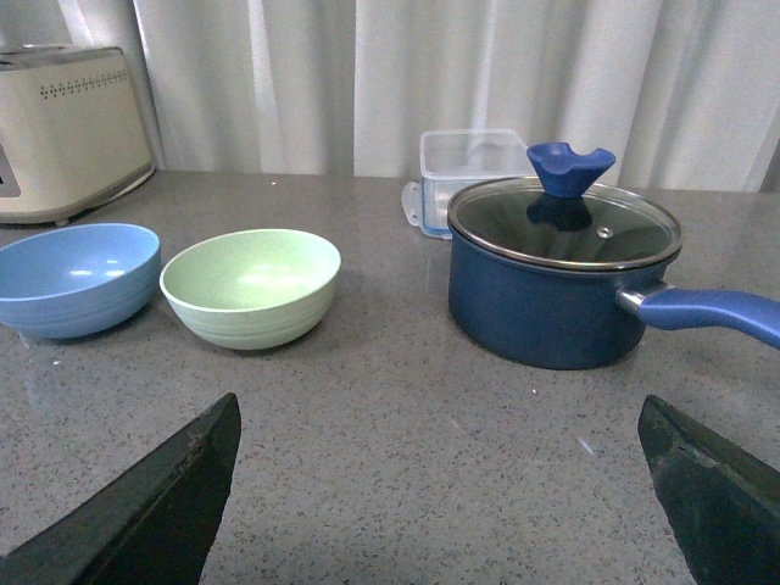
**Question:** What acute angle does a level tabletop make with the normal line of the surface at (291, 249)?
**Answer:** 20°

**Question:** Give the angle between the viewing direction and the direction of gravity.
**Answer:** 60°

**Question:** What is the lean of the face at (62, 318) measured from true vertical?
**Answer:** 17°

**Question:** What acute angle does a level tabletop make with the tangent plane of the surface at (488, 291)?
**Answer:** 85°

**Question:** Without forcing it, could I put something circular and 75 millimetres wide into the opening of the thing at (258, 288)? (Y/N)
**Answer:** Y

